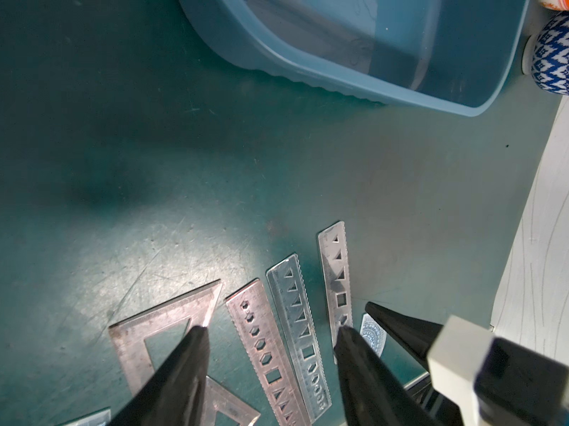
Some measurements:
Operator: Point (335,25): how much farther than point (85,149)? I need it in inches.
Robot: around 2.1 in
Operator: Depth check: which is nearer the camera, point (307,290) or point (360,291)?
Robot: point (307,290)
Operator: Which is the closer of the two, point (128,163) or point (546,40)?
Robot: point (128,163)
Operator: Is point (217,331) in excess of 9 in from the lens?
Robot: no
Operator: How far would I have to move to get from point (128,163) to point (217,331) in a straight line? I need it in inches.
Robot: around 4.9 in
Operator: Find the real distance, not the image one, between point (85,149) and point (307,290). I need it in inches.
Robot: around 7.3 in
